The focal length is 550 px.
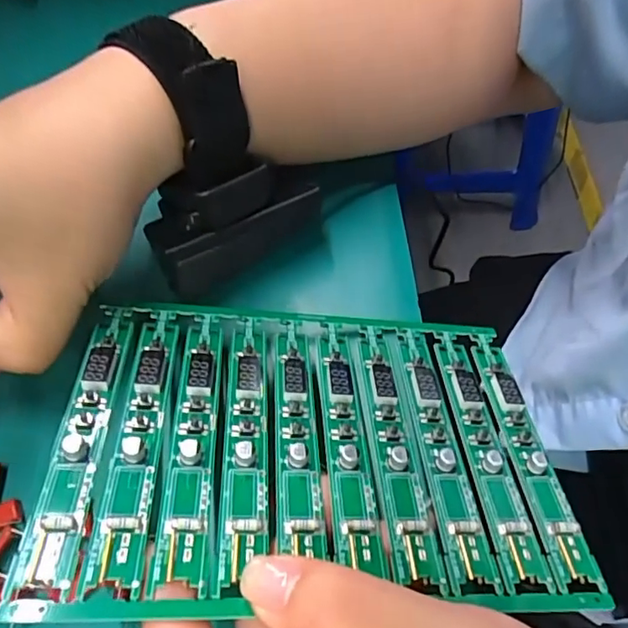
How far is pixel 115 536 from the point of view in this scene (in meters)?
0.15

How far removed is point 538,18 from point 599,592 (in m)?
0.23

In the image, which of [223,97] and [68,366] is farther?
[68,366]

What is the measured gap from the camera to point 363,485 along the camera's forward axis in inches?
6.77

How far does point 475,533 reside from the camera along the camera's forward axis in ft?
0.54

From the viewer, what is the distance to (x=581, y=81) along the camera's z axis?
0.26 metres

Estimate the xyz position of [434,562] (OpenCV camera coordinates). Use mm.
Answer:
(35, 73, 155)

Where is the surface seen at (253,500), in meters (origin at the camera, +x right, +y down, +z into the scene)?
(-0.018, 0.056, 0.162)

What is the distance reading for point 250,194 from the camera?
218 millimetres

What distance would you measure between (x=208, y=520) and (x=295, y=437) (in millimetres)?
40

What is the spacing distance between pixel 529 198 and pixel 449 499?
3.329 feet

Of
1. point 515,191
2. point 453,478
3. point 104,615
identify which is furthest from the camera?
point 515,191

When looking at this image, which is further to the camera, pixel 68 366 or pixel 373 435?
pixel 68 366

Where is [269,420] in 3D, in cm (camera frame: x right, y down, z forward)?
(-1.5, 3.7, 18.6)

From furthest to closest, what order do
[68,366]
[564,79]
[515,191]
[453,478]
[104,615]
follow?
[515,191] > [564,79] > [68,366] > [453,478] > [104,615]

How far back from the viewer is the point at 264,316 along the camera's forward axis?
22.6 centimetres

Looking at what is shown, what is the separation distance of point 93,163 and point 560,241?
1172 millimetres

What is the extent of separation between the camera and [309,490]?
0.17 meters

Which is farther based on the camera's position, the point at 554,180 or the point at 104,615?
the point at 554,180

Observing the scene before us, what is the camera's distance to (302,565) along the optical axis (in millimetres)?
137

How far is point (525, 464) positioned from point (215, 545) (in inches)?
4.31

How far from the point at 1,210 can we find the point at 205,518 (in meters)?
0.11

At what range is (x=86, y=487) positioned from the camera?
15.7 cm
